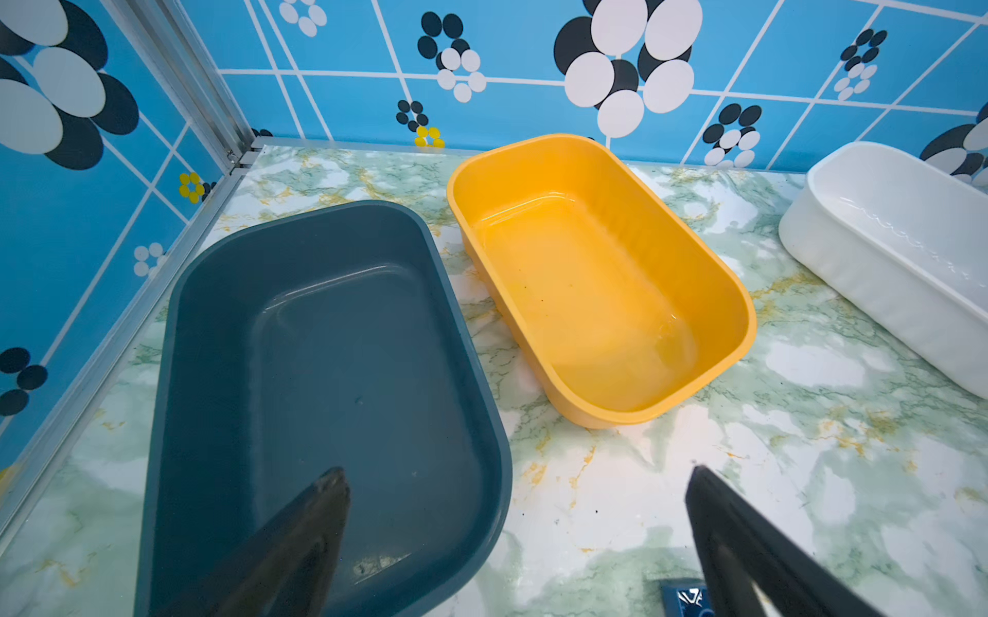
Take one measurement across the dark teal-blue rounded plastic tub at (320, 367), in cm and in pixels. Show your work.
True span ≈ 17.9 cm
Edge pixels: (155, 409), (496, 408)
Span in pixels = √((496 − 155)² + (409 − 408)²) = 341 px
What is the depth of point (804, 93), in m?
0.404
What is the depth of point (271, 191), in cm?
36.3
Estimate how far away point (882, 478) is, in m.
0.248
